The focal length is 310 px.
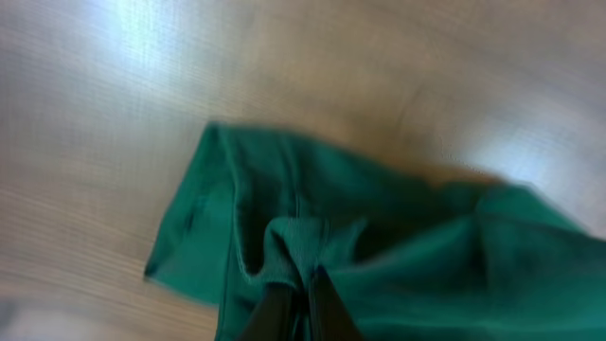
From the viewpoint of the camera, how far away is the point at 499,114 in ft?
1.027

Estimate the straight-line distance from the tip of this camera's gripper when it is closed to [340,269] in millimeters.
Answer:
150

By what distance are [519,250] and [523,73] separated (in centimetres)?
17.4

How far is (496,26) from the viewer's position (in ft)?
0.947

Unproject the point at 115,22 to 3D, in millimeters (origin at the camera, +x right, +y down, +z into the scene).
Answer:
(-152, -121, 247)

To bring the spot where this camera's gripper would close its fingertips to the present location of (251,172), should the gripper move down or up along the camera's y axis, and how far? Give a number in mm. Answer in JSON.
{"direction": "up", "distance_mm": 32}

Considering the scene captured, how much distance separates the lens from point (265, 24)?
0.860ft

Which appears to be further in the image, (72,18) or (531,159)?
(531,159)

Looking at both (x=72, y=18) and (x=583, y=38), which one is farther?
(x=583, y=38)

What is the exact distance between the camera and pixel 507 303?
268 mm

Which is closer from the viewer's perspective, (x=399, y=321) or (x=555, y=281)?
(x=399, y=321)

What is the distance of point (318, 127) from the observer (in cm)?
29.2

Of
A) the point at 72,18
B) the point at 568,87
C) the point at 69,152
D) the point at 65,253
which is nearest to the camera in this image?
the point at 72,18

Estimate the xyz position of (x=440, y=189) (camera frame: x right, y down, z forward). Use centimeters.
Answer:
(14.1, 1.9, 31.6)

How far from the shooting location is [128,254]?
0.300m

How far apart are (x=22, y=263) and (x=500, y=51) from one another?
0.502m

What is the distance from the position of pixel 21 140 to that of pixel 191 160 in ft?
0.464

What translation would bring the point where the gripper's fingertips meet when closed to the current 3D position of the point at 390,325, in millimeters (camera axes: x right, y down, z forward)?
(73, 94, 158)

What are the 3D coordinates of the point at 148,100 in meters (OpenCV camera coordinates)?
(-0.135, -0.061, 0.266)

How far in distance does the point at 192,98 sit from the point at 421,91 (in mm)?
214

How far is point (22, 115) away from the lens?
0.838 ft

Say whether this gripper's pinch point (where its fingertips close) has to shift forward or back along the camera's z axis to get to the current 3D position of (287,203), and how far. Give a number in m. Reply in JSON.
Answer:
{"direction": "forward", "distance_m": 0.182}

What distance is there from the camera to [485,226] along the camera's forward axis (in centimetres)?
27.3

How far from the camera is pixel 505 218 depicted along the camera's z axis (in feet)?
0.930

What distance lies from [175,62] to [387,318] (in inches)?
10.94

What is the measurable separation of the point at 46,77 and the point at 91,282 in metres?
0.195

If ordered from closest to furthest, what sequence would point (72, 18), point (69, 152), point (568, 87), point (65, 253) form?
point (72, 18) < point (69, 152) < point (65, 253) < point (568, 87)
